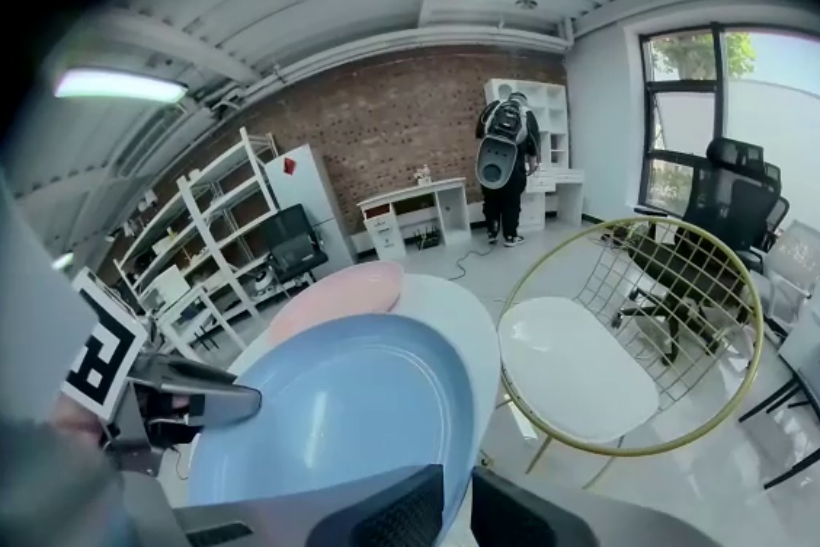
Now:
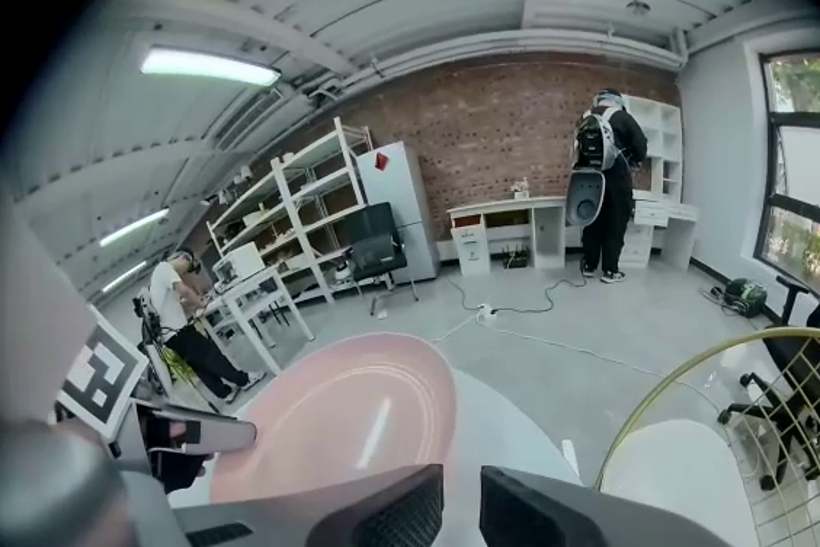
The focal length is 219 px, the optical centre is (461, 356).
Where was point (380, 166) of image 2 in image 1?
[288, 170]
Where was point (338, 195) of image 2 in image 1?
[244, 206]
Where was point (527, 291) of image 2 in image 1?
[441, 265]
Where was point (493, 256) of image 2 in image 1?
[407, 240]
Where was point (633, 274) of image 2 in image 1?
[531, 236]
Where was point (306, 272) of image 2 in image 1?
[225, 290]
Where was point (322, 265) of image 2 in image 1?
[240, 279]
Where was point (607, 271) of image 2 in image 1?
[507, 237]
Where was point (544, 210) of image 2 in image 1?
[447, 192]
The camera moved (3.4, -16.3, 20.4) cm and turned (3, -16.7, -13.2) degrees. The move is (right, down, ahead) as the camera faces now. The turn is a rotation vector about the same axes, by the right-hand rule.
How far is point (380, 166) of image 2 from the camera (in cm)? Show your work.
In image 1: (288, 170)
Lens distortion: too large to triangulate
Depth: about 160.9 cm
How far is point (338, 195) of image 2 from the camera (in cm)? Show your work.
In image 1: (244, 206)
Lens distortion: too large to triangulate
Depth: about 219.3 cm
